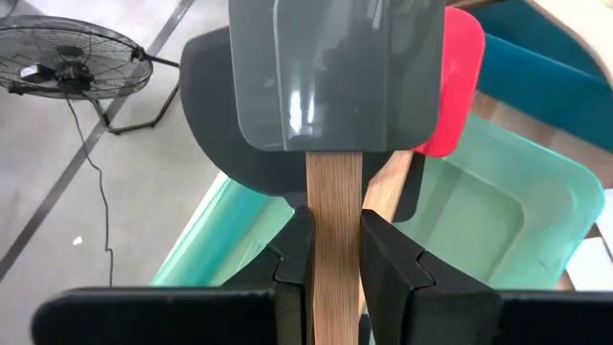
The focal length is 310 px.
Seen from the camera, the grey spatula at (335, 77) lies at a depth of 7.8 cm.
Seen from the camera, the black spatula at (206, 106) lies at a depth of 17.8 cm.
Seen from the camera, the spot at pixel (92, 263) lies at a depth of 132.6 cm.
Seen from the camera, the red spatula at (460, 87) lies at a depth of 16.5 cm.
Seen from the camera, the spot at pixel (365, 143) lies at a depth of 8.5 cm.
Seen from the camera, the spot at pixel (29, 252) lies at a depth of 143.3 cm.
